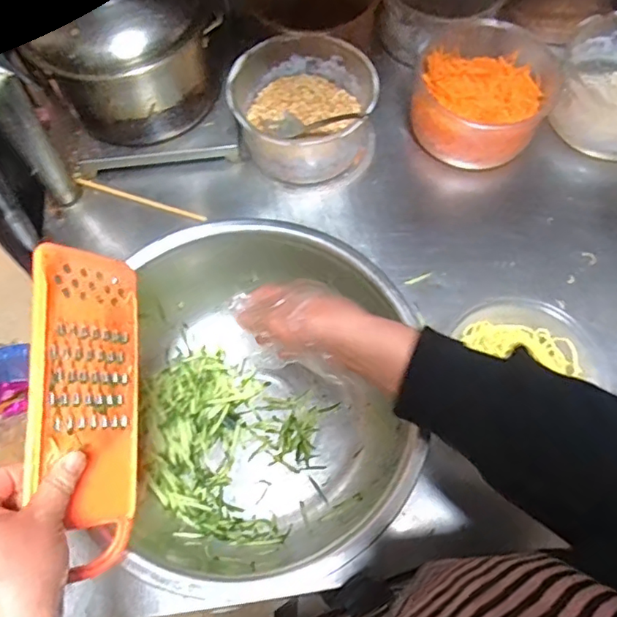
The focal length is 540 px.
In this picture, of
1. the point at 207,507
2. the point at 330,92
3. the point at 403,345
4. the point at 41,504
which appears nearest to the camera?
the point at 41,504

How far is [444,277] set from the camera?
0.645 m

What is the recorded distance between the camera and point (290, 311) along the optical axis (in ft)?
1.361

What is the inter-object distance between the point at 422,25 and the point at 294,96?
0.200m

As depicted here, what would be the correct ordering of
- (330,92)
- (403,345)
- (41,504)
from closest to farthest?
(41,504)
(403,345)
(330,92)

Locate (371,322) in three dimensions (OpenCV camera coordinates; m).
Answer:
(0.047, 0.011, 0.406)

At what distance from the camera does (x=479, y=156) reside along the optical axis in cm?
68.9

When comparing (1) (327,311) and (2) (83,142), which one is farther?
(2) (83,142)

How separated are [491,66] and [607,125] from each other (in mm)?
163

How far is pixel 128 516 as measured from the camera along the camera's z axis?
41.0 centimetres

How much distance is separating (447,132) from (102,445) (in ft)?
1.737

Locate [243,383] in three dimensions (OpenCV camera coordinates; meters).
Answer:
(-0.072, 0.083, 0.595)

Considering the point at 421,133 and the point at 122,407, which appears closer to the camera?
the point at 122,407

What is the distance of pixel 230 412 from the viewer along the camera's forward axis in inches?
22.89

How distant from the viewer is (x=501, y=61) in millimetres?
702

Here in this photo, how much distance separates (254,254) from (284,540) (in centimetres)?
29.6

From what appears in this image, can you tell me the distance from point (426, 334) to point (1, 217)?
487mm

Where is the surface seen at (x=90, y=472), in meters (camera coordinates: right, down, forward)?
(-0.159, 0.119, 0.392)

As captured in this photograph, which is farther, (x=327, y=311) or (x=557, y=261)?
(x=557, y=261)

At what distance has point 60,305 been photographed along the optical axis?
1.297 feet

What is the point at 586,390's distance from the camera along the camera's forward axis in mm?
373

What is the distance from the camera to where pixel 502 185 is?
706 millimetres

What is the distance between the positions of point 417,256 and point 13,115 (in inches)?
19.09
